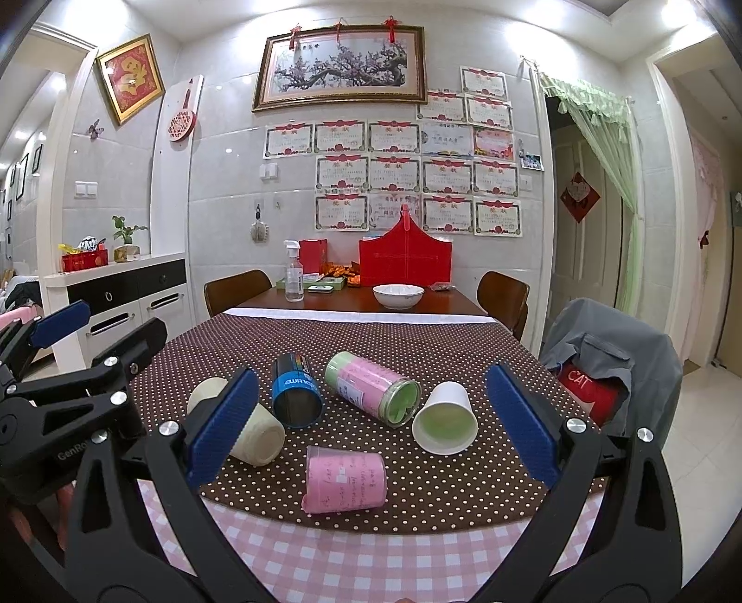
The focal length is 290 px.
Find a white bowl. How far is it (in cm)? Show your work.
Pixel: (398, 296)
Endpoints: (374, 297), (422, 297)
Apparent size = 422 - 374 = 48 px
True size ≈ 15.0 cm
Depth = focal length * true size / apparent size = 290 * 15.0 / 48 = 90.6 cm
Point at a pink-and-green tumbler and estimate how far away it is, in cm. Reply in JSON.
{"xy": [374, 388], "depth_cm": 34.2}
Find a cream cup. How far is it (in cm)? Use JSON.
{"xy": [258, 432], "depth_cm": 24.3}
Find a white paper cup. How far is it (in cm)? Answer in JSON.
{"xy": [445, 425], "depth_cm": 31.3}
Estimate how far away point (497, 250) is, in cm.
141.8
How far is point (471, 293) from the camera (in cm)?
146.3
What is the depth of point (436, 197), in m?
1.38
